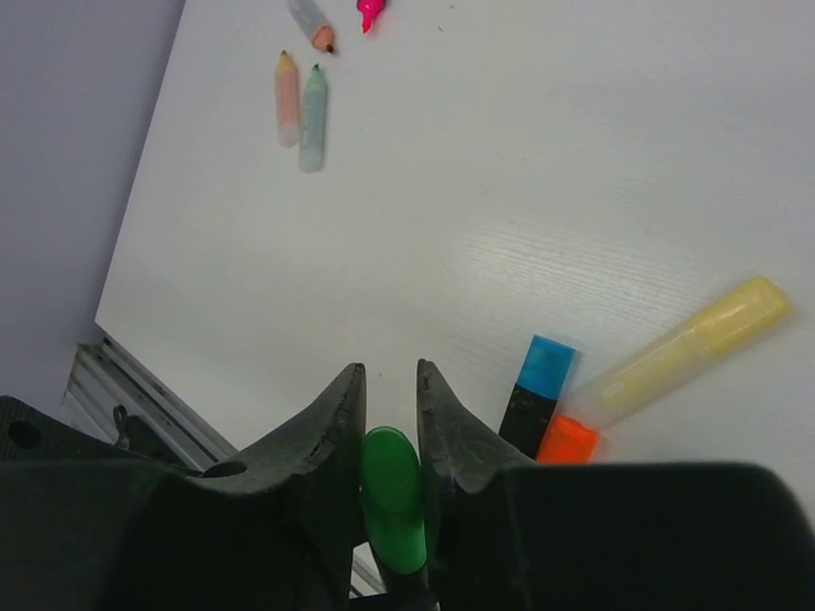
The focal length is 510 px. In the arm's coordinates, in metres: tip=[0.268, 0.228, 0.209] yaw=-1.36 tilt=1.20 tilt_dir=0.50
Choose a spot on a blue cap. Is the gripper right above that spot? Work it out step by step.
Blue cap: pixel (548, 363)
Where the gripper would land: (586, 396)
Error right in the image: about -0.018 m
Error up in the image: about 0.020 m
Image right, in the arm's axes = (cos(yaw), sin(yaw)) = (cos(-1.36), sin(-1.36)) = (0.209, -0.978)
Image up, in the arm's axes = (-sin(yaw), cos(yaw)) = (0.978, 0.209)
Move = error right * image right + error up * image up = -0.018 * (0.209, -0.978) + 0.020 * (0.978, 0.209) = (0.016, 0.022) m
Goal = tip + move = (0.268, 0.228) + (0.016, 0.022) = (0.284, 0.250) m
Distance to move = sqrt(0.016^2 + 0.022^2) = 0.027 m
Lined up (within 0.02 m)? 0.027 >= 0.02, so no
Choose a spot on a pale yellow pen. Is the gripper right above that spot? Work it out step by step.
Pale yellow pen: pixel (694, 350)
Where the gripper would land: (586, 396)
Error right in the image: about 0.060 m
Error up in the image: about 0.020 m
Image right, in the arm's axes = (cos(yaw), sin(yaw)) = (cos(-1.36), sin(-1.36)) = (0.209, -0.978)
Image up, in the arm's axes = (-sin(yaw), cos(yaw)) = (0.978, 0.209)
Move = error right * image right + error up * image up = 0.060 * (0.209, -0.978) + 0.020 * (0.978, 0.209) = (0.032, -0.054) m
Goal = tip + move = (0.268, 0.228) + (0.032, -0.054) = (0.300, 0.174) m
Distance to move = sqrt(0.032^2 + (-0.054)^2) = 0.063 m
Lined up (within 0.02 m)? 0.063 >= 0.02, so no
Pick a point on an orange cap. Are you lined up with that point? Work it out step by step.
Orange cap: pixel (568, 441)
Where the gripper would land: (586, 396)
Error right in the image: about -0.010 m
Error up in the image: about -0.024 m
Image right, in the arm's axes = (cos(yaw), sin(yaw)) = (cos(-1.36), sin(-1.36)) = (0.209, -0.978)
Image up, in the arm's axes = (-sin(yaw), cos(yaw)) = (0.978, 0.209)
Move = error right * image right + error up * image up = -0.010 * (0.209, -0.978) + (-0.024) * (0.978, 0.209) = (-0.026, 0.005) m
Goal = tip + move = (0.268, 0.228) + (-0.026, 0.005) = (0.242, 0.233) m
Distance to move = sqrt((-0.026)^2 + 0.005^2) = 0.026 m
Lined up (within 0.02 m)? 0.026 >= 0.02, so no
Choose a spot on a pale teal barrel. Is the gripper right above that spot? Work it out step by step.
Pale teal barrel: pixel (311, 117)
Where the gripper would land: (586, 396)
Error right in the image: about -0.220 m
Error up in the image: about 0.260 m
Image right, in the arm's axes = (cos(yaw), sin(yaw)) = (cos(-1.36), sin(-1.36)) = (0.209, -0.978)
Image up, in the arm's axes = (-sin(yaw), cos(yaw)) = (0.978, 0.209)
Move = error right * image right + error up * image up = -0.220 * (0.209, -0.978) + 0.260 * (0.978, 0.209) = (0.208, 0.269) m
Goal = tip + move = (0.268, 0.228) + (0.208, 0.269) = (0.476, 0.497) m
Distance to move = sqrt(0.208^2 + 0.269^2) = 0.340 m
Lined up (within 0.02 m)? 0.340 >= 0.02, so no
